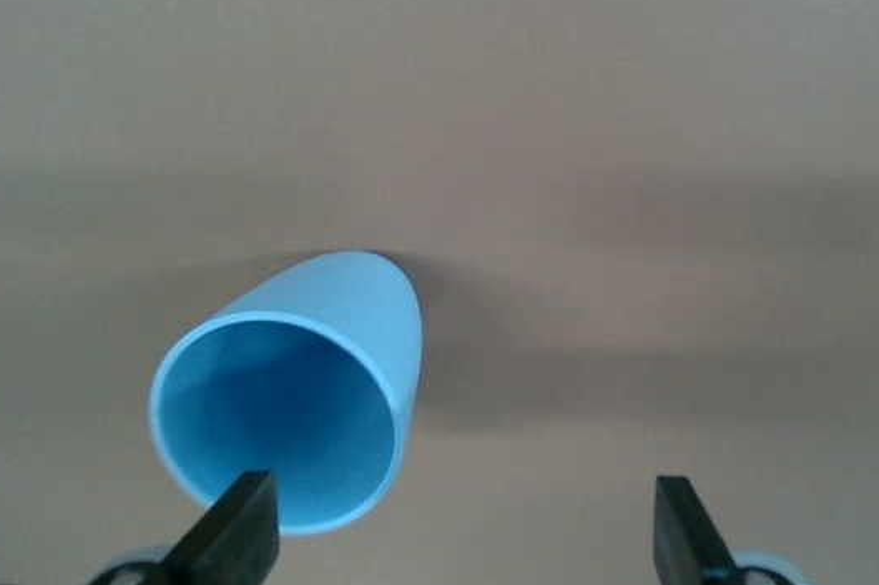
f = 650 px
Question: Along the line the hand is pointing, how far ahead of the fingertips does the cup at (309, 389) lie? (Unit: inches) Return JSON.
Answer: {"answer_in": 4}

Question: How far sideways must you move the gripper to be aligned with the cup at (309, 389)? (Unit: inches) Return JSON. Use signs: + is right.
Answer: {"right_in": -3}

